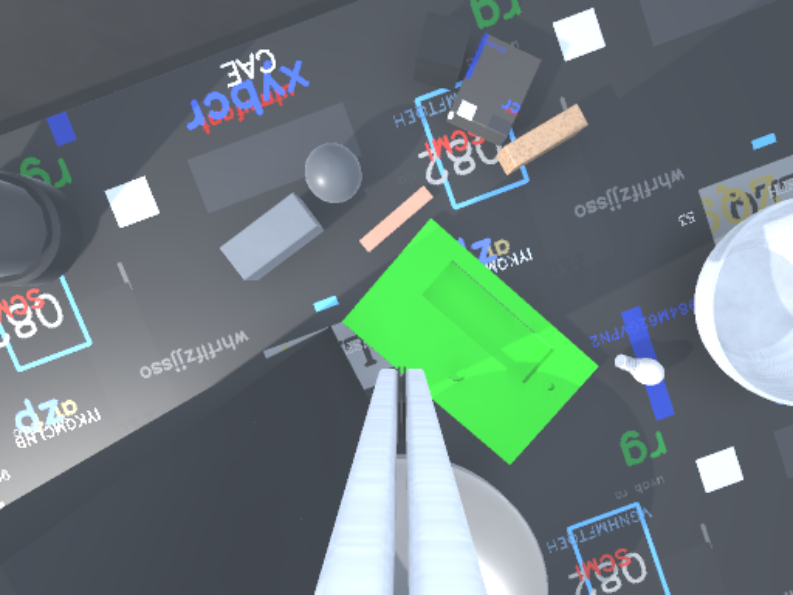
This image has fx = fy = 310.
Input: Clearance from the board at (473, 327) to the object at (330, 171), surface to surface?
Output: 58mm
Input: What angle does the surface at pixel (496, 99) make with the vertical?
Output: 90 degrees
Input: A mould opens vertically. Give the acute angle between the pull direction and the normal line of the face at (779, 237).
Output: 37 degrees
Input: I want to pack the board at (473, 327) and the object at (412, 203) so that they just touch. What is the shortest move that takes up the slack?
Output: 12mm
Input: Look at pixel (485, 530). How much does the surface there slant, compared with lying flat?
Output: 43 degrees
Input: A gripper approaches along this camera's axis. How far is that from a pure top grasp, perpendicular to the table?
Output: 3 degrees
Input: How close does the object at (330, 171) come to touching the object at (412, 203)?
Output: 30mm
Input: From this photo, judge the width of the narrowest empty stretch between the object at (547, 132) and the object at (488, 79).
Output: 5mm
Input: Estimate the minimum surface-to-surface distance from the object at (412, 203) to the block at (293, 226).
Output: 31mm
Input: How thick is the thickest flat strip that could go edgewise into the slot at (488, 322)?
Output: 38mm
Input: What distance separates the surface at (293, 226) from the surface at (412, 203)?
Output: 98mm
